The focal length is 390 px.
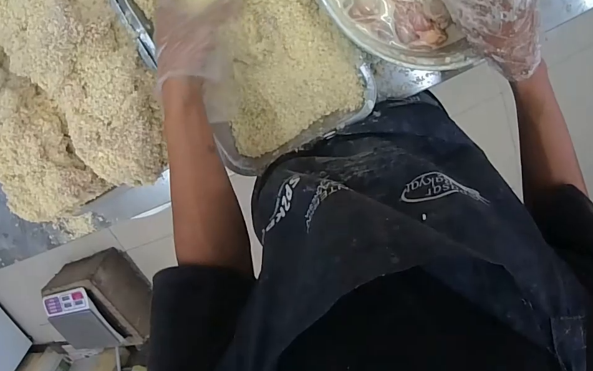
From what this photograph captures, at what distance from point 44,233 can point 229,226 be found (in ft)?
1.483

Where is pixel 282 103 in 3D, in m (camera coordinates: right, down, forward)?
(-0.016, -0.100, 0.467)

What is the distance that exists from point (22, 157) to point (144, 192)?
0.725ft

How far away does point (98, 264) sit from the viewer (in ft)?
5.001

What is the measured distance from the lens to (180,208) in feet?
1.253

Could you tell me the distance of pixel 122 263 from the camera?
1628 millimetres

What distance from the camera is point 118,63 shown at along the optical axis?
0.386 meters

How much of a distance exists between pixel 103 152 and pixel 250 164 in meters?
0.186

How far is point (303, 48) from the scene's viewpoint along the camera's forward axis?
420 mm

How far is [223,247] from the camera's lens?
38.6 cm

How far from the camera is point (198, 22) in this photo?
0.342m

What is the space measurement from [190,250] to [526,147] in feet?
1.196

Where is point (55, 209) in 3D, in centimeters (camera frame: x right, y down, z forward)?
(-31.0, 4.1, 43.2)

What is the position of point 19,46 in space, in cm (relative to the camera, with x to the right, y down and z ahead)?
(-29.9, -14.1, 31.8)

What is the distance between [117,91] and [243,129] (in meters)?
0.172

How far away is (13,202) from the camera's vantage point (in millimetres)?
406

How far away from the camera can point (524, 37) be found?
28.9cm
